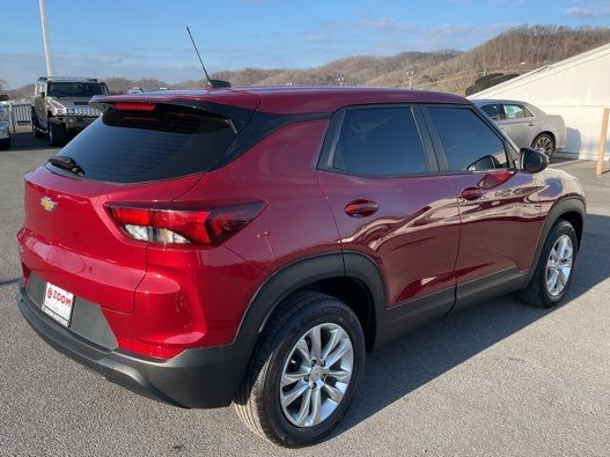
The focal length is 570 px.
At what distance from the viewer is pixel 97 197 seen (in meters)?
2.49

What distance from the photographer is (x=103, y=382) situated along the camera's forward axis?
331 centimetres

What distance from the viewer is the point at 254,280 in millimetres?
2449

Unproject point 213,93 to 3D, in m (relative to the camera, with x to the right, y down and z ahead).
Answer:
(-0.46, -0.69, 2.89)

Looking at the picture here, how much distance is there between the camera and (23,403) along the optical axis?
307cm

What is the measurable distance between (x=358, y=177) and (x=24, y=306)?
1916 mm

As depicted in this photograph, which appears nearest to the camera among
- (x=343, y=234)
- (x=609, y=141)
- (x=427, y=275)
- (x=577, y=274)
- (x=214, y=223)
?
(x=214, y=223)

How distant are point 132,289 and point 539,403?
2356mm

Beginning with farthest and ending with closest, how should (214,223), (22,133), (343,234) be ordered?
(22,133) > (343,234) > (214,223)

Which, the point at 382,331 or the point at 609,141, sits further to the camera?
the point at 609,141

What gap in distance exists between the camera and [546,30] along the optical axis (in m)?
79.0

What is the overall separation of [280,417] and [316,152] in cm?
128

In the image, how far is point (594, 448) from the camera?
289 cm

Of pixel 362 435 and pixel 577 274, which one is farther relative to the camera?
pixel 577 274

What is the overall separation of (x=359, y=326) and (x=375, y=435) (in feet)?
1.82

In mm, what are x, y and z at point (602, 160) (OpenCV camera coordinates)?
(6523, -1500, 12765)

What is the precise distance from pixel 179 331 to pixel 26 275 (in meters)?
1.29

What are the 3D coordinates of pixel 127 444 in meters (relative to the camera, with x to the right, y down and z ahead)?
(-0.86, 1.05, 2.77)

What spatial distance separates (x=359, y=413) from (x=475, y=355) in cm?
110

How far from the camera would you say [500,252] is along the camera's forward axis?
3.98 metres

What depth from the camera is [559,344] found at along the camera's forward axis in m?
4.06

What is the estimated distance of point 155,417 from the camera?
302 centimetres

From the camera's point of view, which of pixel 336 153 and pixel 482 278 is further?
pixel 482 278
